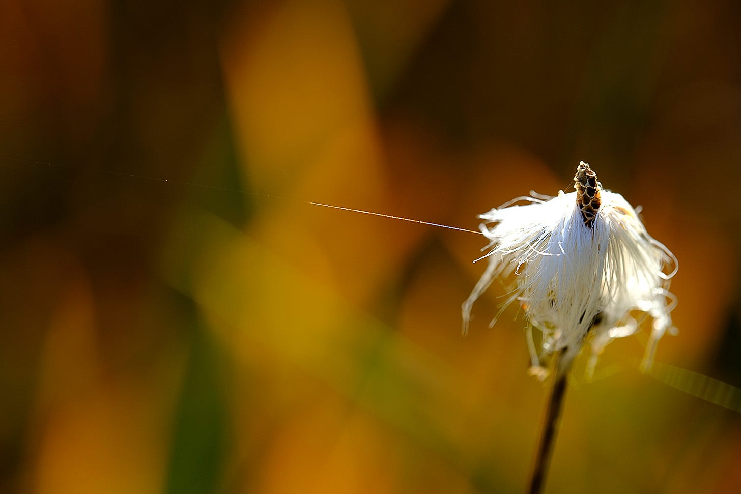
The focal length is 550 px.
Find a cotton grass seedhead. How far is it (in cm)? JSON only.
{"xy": [578, 269], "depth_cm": 7.9}
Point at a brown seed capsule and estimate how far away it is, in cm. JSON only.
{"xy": [587, 193], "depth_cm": 7.4}
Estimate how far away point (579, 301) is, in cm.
8.1
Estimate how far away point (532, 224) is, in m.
0.085
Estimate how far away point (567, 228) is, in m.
0.080
